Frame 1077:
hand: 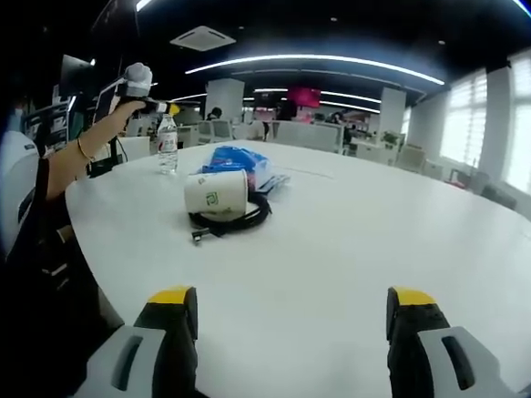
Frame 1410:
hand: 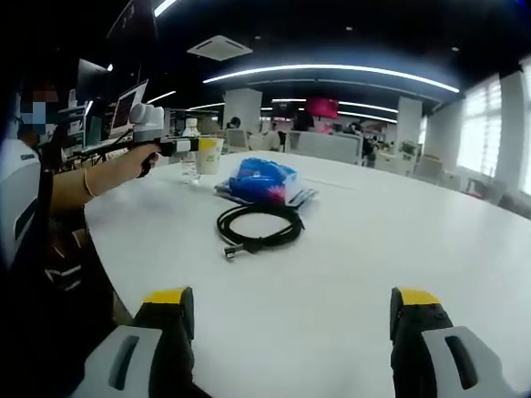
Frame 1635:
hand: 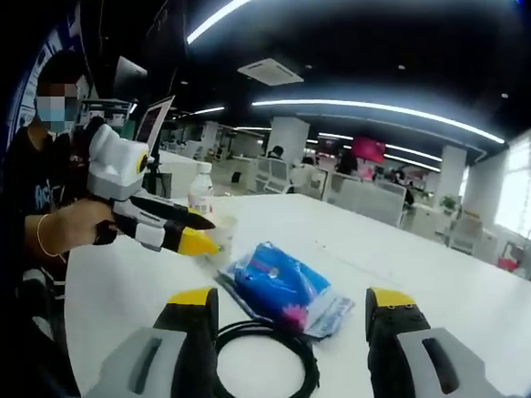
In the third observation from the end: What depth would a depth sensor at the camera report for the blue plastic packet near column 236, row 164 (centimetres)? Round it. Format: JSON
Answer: {"result_cm": 40}
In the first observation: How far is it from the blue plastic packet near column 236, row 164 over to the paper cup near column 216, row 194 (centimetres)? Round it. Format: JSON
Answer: {"result_cm": 16}
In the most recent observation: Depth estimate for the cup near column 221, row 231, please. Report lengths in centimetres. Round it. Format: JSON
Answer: {"result_cm": 34}
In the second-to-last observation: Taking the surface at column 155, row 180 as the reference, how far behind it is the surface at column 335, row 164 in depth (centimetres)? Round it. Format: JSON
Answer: {"result_cm": 47}
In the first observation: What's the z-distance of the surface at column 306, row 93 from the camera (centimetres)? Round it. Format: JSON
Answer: {"result_cm": 450}
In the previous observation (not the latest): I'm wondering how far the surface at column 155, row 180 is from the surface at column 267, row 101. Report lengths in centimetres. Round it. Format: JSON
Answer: {"result_cm": 486}
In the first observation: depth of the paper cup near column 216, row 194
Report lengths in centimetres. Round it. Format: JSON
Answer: {"result_cm": 25}
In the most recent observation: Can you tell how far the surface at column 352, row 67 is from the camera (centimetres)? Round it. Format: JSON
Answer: {"result_cm": 228}
